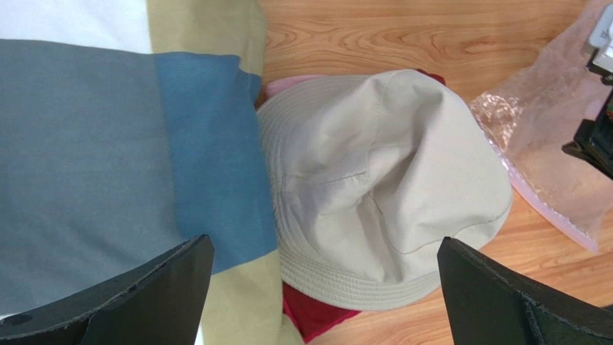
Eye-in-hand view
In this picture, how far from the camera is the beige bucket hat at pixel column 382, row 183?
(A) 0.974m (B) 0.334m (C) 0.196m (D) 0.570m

B

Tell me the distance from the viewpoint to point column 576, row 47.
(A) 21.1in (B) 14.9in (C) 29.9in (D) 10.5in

A

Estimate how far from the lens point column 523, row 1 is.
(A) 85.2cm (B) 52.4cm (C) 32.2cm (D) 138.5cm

B

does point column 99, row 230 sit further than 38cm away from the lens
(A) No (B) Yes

A

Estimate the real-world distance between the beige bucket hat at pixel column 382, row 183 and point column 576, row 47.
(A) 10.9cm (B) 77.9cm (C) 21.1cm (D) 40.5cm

D

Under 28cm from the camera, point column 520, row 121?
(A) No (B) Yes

A

